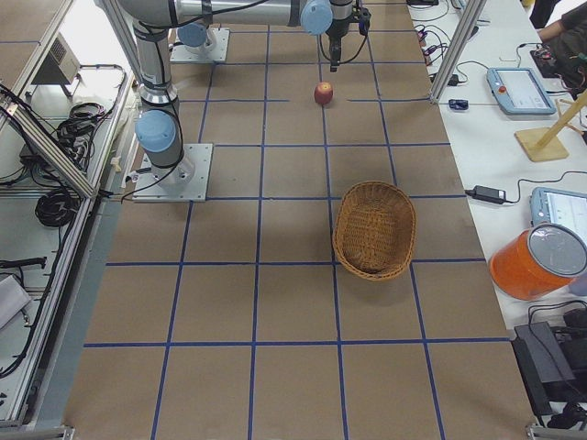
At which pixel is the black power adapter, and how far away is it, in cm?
(481, 193), 125.3 cm
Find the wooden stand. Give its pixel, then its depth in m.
(544, 144), 1.364 m
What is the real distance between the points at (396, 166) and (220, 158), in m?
0.655
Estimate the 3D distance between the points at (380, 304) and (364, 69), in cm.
105.2
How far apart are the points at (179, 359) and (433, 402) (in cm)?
68.0
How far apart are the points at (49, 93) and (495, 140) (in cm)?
281.4
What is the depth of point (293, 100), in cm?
142.1
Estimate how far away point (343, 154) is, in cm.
127.5
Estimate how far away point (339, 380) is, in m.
0.898
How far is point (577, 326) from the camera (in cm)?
94.6
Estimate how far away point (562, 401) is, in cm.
91.3
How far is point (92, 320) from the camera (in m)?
0.979
